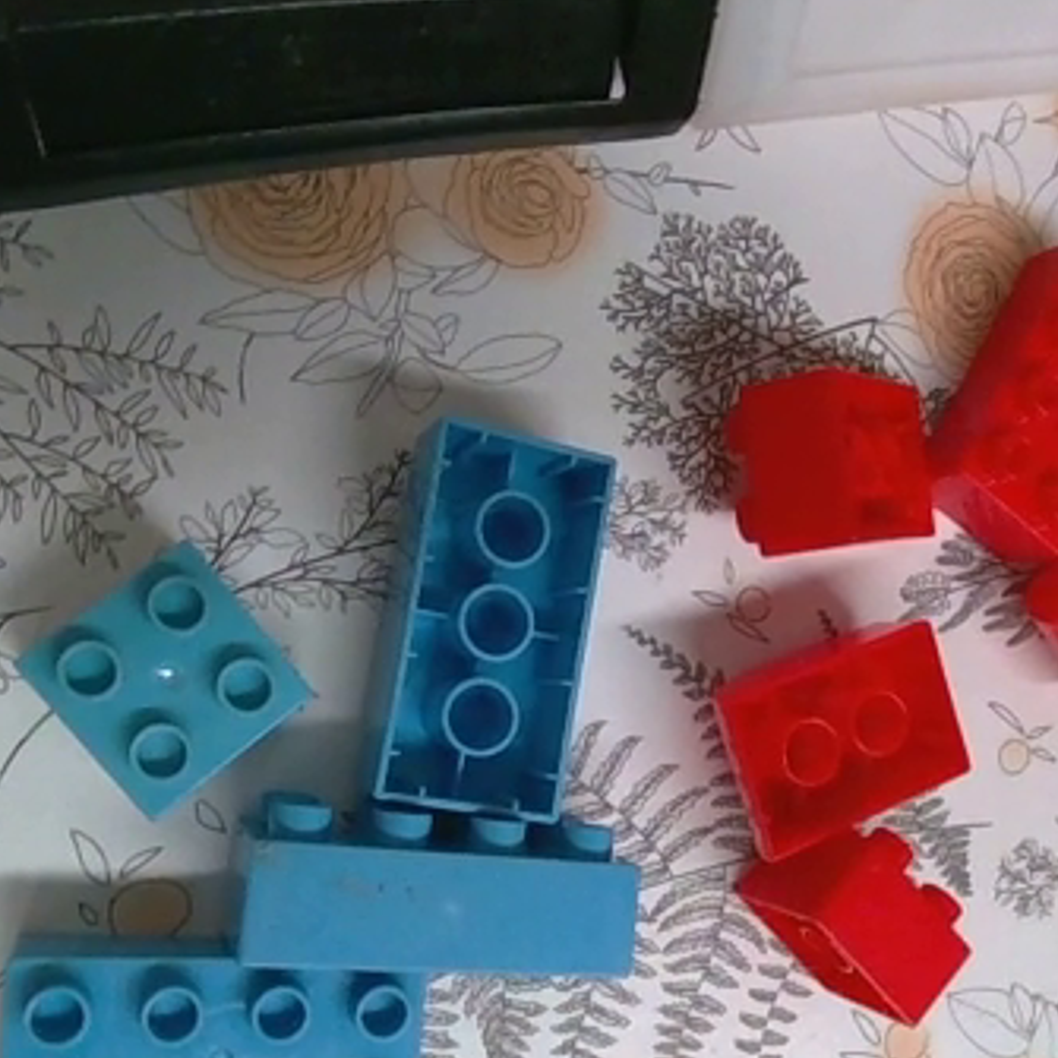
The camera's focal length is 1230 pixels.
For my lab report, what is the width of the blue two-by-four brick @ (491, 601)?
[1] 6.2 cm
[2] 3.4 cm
2
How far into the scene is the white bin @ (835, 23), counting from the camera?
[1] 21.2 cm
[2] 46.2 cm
1
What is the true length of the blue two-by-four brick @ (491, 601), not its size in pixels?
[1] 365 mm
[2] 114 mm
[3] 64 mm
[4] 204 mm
3
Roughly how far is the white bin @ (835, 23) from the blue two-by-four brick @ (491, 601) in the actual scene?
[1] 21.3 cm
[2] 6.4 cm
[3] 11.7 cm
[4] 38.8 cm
3
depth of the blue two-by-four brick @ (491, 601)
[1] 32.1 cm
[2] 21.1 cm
2
